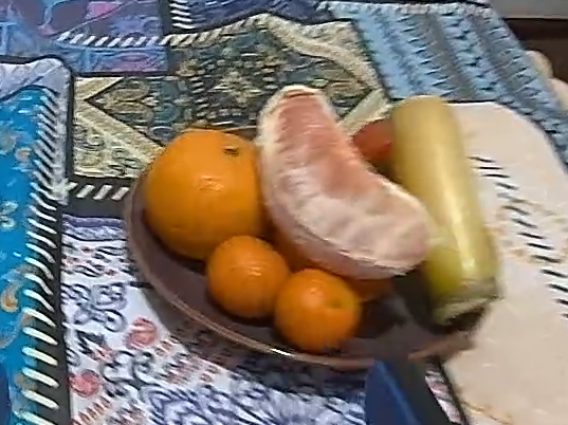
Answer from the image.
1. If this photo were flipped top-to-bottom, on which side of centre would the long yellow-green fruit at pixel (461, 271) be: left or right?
Right
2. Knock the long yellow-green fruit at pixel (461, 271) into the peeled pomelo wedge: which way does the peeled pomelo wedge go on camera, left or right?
Left
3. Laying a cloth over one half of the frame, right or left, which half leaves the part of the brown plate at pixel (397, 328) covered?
Right
